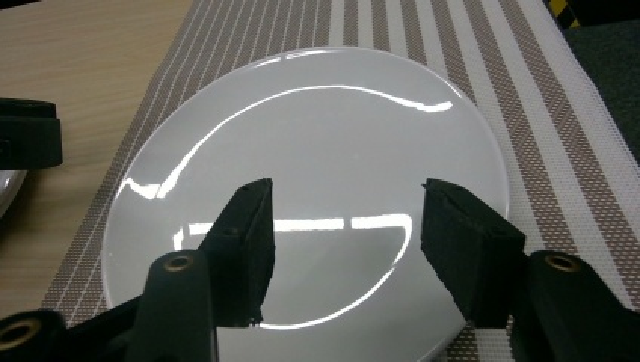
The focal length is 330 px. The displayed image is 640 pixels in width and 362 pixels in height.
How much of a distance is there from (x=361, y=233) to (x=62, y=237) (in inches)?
7.28

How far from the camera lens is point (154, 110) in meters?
0.253

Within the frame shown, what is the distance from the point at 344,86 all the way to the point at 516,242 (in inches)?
6.69

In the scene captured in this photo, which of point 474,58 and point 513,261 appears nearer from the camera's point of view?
point 513,261

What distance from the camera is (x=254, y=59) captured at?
26.1cm

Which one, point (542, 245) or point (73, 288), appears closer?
point (542, 245)

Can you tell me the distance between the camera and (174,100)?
25.4 cm

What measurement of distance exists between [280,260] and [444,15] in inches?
8.34

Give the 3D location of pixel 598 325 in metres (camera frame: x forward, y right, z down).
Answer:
(0.050, 0.043, 0.022)

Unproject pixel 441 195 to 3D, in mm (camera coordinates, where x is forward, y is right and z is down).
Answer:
(87, 33, 4)

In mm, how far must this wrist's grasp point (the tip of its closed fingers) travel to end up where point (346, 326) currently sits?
56

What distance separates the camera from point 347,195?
17.2 centimetres

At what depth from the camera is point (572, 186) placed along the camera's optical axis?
0.151 m

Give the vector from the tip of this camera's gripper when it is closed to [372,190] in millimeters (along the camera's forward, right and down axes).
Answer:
(57, 18, -1)

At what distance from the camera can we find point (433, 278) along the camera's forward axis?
0.134 m

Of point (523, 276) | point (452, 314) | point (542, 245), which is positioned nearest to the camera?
point (523, 276)

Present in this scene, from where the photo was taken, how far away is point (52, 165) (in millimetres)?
158

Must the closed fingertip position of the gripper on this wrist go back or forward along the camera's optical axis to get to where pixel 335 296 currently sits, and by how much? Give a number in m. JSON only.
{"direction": "forward", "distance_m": 0.031}

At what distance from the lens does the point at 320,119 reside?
0.676 ft

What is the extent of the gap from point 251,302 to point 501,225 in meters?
0.057

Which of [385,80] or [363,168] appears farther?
[385,80]

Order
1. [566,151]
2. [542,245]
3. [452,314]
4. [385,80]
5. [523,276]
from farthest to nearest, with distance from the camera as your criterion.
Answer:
[385,80], [566,151], [542,245], [452,314], [523,276]

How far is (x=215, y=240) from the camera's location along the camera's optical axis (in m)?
0.068

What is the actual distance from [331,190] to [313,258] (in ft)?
0.125

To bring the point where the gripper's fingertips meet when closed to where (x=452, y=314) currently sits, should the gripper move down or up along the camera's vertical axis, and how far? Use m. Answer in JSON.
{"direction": "down", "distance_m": 0.043}

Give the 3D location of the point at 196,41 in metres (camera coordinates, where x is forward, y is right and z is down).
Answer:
(0.296, -0.111, -0.126)

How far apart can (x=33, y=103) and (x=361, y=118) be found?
0.187 meters
